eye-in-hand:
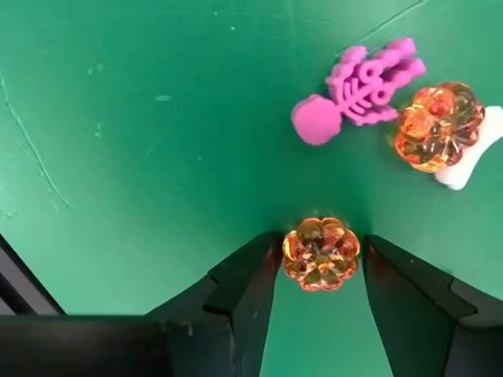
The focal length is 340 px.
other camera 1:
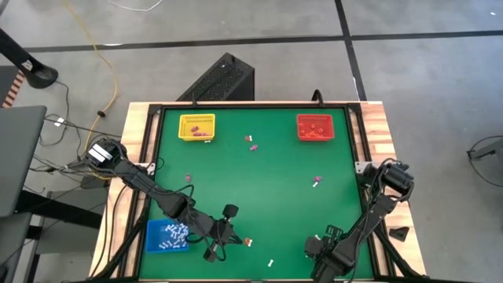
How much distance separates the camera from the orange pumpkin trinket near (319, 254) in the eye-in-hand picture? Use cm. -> 9.3 centimetres
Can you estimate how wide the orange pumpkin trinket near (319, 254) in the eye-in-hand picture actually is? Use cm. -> 2.0 centimetres
